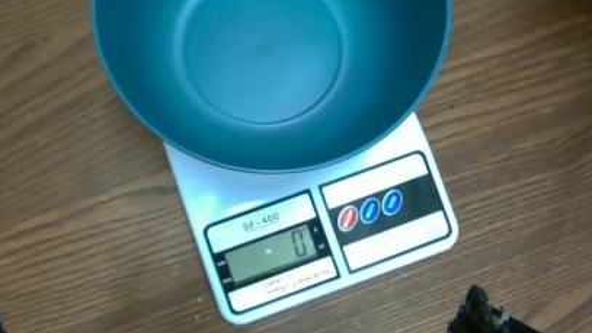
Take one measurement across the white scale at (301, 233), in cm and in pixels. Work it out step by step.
True span: about 15.3 cm
Edges: (194, 238), (433, 159)
Span in the image = sqrt((433 - 194)^2 + (238 - 159)^2) = 252 px
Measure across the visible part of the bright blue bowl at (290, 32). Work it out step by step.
True span: about 16.3 cm
Edges: (95, 32), (448, 32)
Span in the image = 448 - 95 = 353 px
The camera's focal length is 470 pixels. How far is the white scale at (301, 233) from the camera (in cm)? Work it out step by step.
Distance from the camera = focal length * true span / span in the image = 470 * 15.3 / 252 = 28.5 cm
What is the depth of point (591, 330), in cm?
28.9
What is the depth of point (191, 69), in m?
0.28
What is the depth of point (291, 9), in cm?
28.8
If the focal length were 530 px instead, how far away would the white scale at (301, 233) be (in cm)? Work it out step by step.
Distance from the camera = focal length * true span / span in the image = 530 * 15.3 / 252 = 32.2 cm
